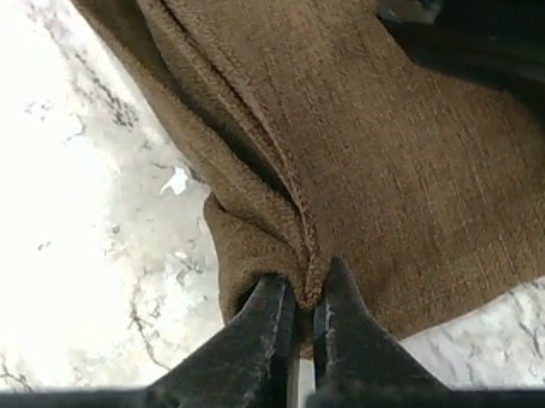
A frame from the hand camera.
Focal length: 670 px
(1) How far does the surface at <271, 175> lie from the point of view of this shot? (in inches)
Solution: 7.0
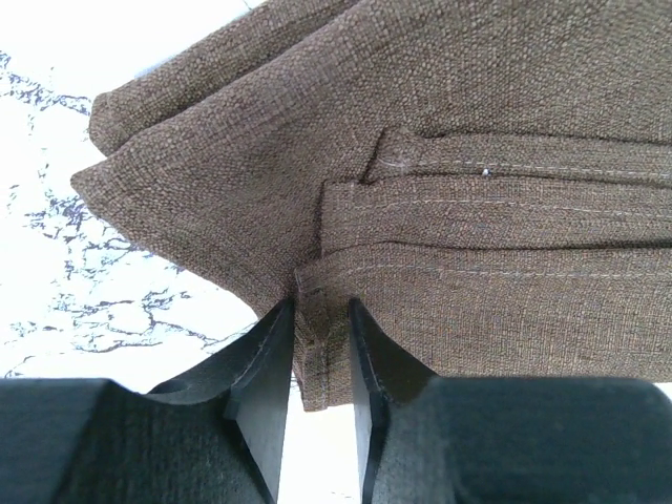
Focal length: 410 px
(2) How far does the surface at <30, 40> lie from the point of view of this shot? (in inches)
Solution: 4.2
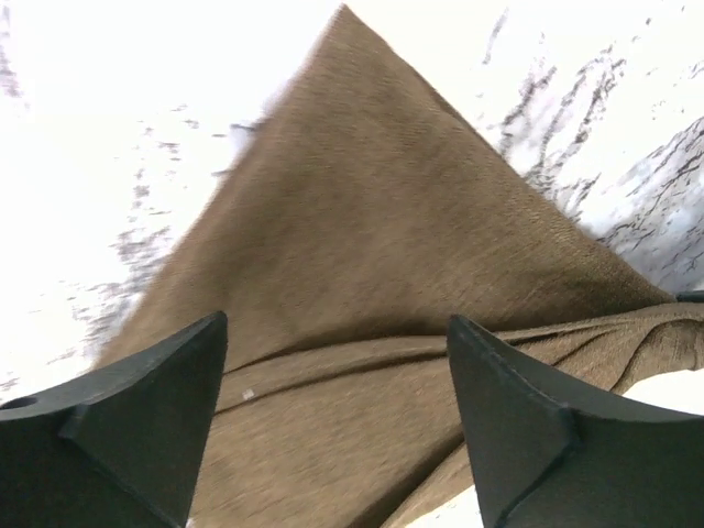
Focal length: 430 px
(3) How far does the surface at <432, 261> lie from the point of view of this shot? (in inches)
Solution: 6.7
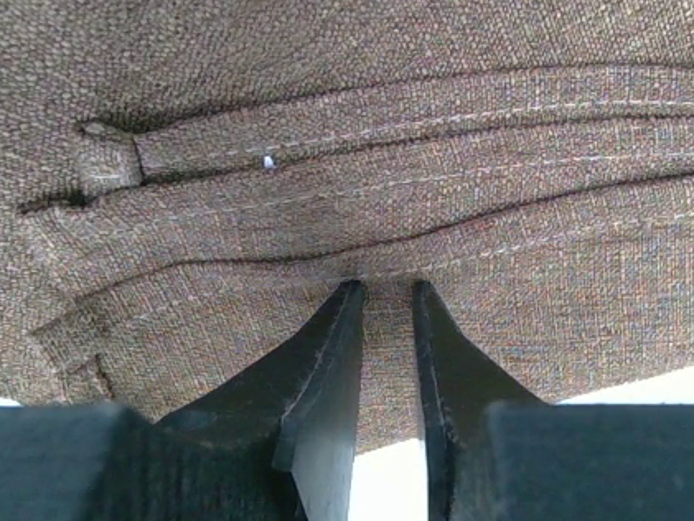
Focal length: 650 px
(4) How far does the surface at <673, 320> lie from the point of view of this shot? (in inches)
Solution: 5.8
